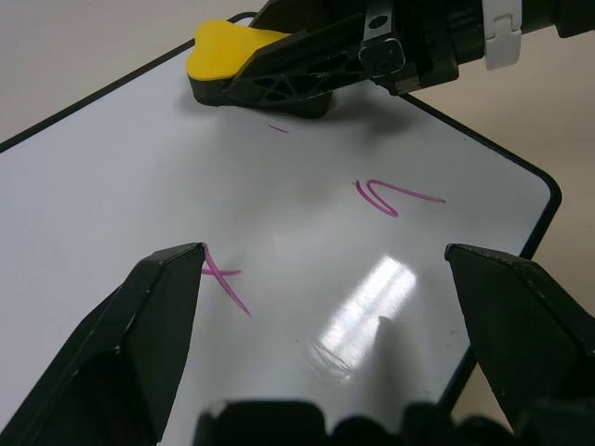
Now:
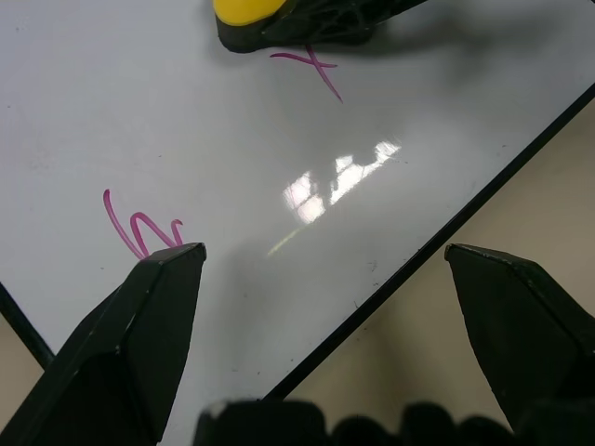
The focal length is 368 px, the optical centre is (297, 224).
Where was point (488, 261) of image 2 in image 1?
on the gripper
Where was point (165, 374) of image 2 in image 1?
on the gripper
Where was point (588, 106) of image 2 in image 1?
hidden
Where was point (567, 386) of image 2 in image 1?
on the gripper
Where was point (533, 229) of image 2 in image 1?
out of view
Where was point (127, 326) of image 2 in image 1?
on the gripper
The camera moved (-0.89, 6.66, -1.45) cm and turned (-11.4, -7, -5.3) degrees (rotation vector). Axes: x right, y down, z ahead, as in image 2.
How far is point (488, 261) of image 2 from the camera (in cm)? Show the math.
Same point in image 1: it moves with the camera, so can't triangulate
Depth ≈ 8.4 cm
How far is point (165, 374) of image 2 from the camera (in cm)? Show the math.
Same point in image 1: it moves with the camera, so can't triangulate
Depth ≈ 7.2 cm
